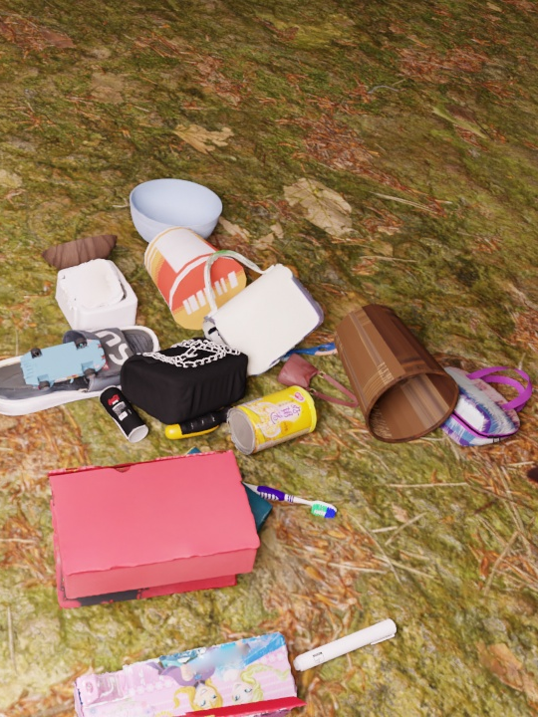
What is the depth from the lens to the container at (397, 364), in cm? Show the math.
Edges: (341, 320), (434, 430)
Real size across the view ≈ 20.3 cm
Size in pixels = √((434 − 341)² + (430 − 320)²) = 144 px
Focal length ≈ 910 px
Distance from the camera = focal length × real size / size in pixels = 910 × 20.3 / 144 = 128.3 cm
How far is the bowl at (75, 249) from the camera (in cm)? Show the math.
Edges: (43, 258), (116, 239)
Real size across the view ≈ 11.6 cm
Size in pixels = √((116 − 43)² + (258 − 239)²) = 75 px
Distance from the camera = focal length × real size / size in pixels = 910 × 11.6 / 75 = 140.7 cm
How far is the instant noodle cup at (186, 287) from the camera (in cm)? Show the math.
Edges: (159, 233), (224, 303)
Real size across the view ≈ 14.4 cm
Size in pixels = √((224 − 159)² + (303 − 233)²) = 96 px
Distance from the camera = focal length × real size / size in pixels = 910 × 14.4 / 96 = 136.5 cm
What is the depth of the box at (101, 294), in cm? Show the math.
Edges: (55, 298), (137, 298)
Real size across the view ≈ 12.0 cm
Size in pixels = 137 − 55 = 82 px
Distance from the camera = focal length × real size / size in pixels = 910 × 12.0 / 82 = 133.2 cm
